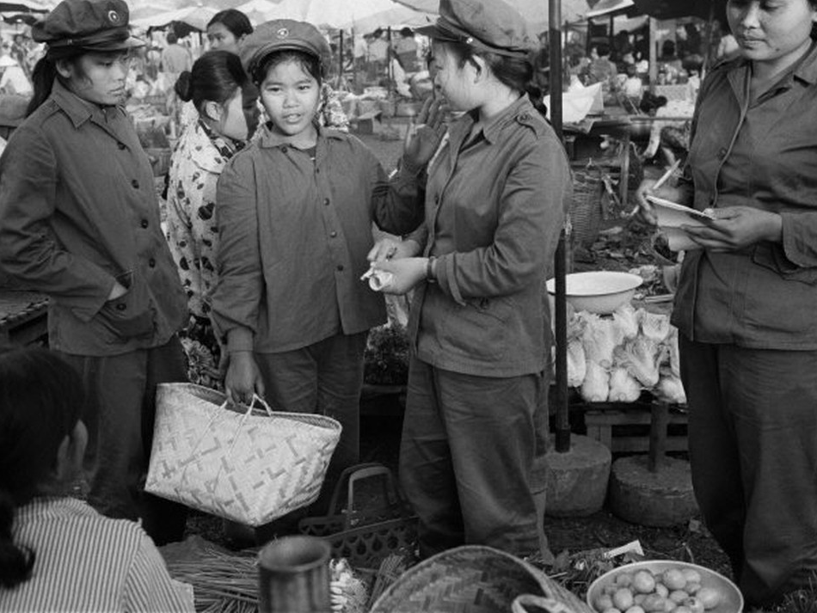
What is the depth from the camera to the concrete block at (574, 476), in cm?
372.9
